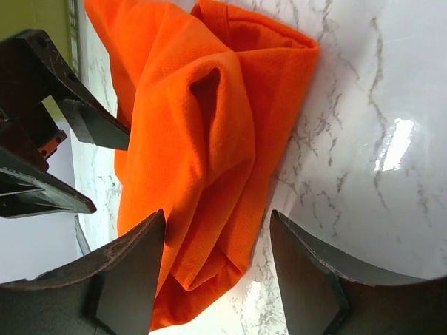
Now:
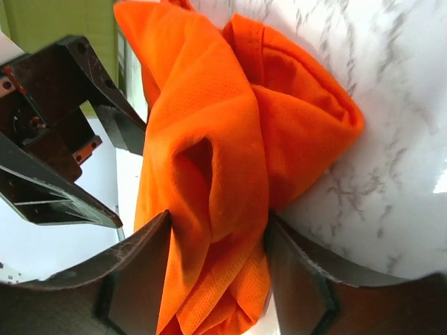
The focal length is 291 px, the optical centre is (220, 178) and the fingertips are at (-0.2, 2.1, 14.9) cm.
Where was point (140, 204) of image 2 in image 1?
[127, 178]
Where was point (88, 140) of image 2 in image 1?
[52, 135]
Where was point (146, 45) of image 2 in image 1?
[117, 34]
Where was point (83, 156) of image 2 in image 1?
[48, 151]
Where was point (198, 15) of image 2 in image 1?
[167, 3]
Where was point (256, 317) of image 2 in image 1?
[244, 267]
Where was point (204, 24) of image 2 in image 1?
[175, 8]
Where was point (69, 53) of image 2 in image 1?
[29, 47]
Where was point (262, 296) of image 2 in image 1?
[249, 245]
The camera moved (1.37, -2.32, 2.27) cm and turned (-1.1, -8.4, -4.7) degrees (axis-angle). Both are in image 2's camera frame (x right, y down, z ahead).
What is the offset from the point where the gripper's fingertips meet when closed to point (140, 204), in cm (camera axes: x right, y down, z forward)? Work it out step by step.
Same point in image 1: (127, 178)
Lens distortion: small
Corrected for the turn = (127, 178) rotated by (1.1, 8.4, 4.7) degrees = (173, 167)
Disparity in y = 167 - 204 = -37 px
Pixels from centre = 167 - 178 = -11 px
Depth = (focal length * move down - pixels from centre * move ahead) / disparity = (291 * (-2.32) - (-11) * 2.27) / (-37) = (-675.12 - (-24.97)) / (-37) = -650.15 / (-37) = 17.6 cm
Right of the camera = (x - centre x) * depth / focal length = (140 - 220) * 17.6 / 291 = -4.8 cm
Down from the camera = (y - centre y) * depth / focal length = (204 - 178) * 17.6 / 291 = 1.6 cm
Offset = (right, down, depth) - fingertips = (-4.8, 1.6, 17.6) - (-0.2, 2.1, 14.9) = (-4.6, -0.5, 2.7) cm
Between the fingers? no
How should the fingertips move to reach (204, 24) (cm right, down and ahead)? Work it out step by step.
Same point in image 1: (175, 8)
Lens distortion: small
Corrected for the turn = (175, 8) rotated by (1.1, 8.4, 4.7) degrees = (232, 0)
Disparity in x = 232 - 204 = 28 px
Pixels from centre = 232 - 220 = 12 px
Depth = (focal length * move right - pixels from centre * move ahead) / disparity = (291 * 1.37 - 12 * 2.27) / 28 = (398.67 - 27.24) / 28 = 371.43 / 28 = 13.3 cm
Right of the camera = (x - centre x) * depth / focal length = (204 - 220) * 13.3 / 291 = -0.7 cm
Down from the camera = (y - centre y) * depth / focal length = (24 - 178) * 13.3 / 291 = -7.0 cm
Offset = (right, down, depth) - fingertips = (-0.7, -7.0, 13.3) - (-0.2, 2.1, 14.9) = (-0.5, -9.1, -1.6) cm
Between the fingers? no
